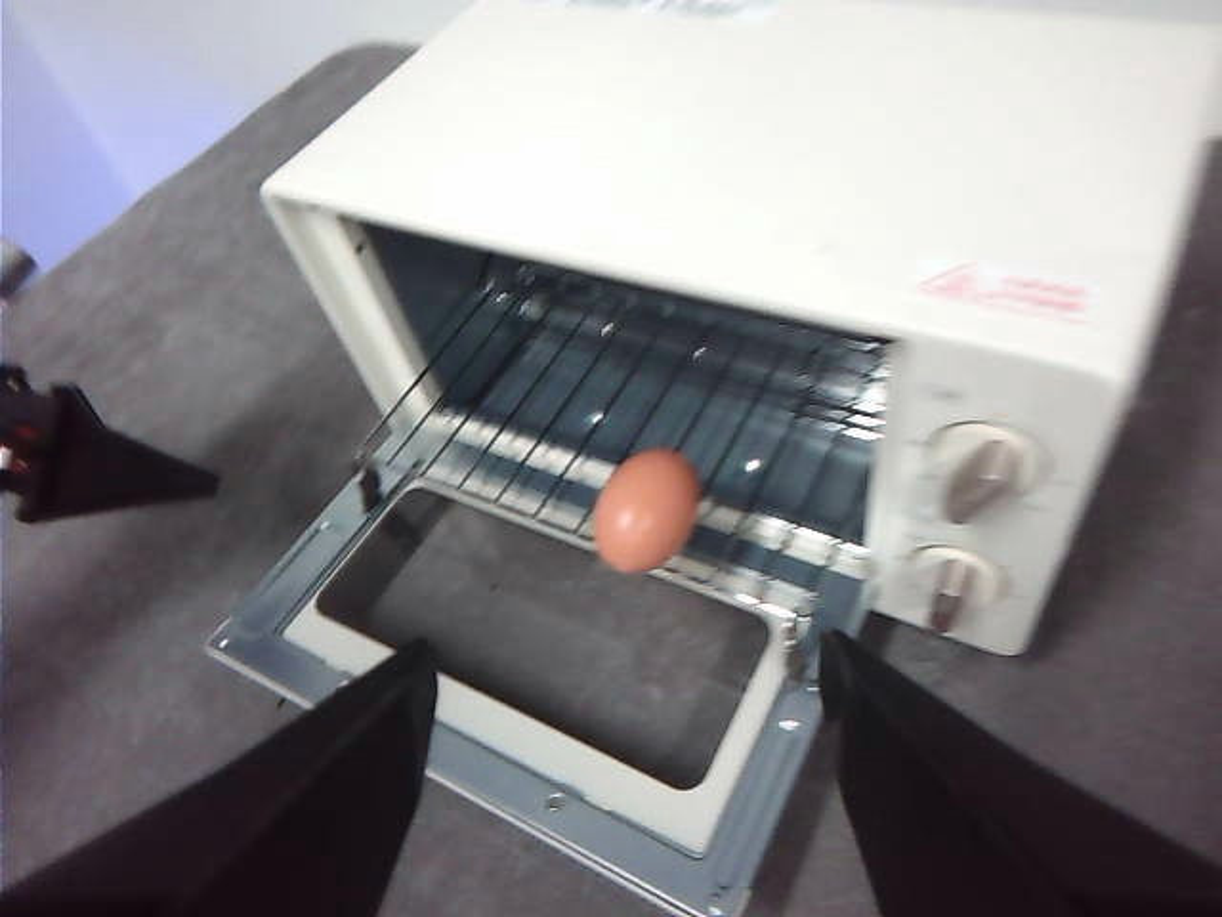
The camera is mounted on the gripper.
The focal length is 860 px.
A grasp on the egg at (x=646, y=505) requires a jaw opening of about 1.8 in.
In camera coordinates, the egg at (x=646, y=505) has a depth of 15.1 in.
